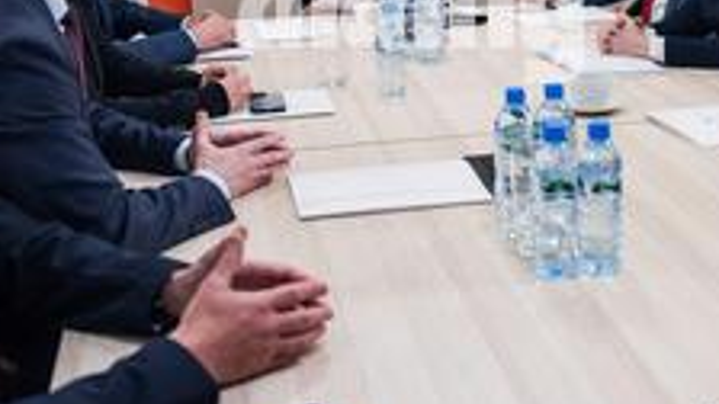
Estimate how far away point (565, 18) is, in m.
3.600
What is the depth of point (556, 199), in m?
1.607
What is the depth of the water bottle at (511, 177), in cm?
182.3
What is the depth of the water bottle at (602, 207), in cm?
162.7
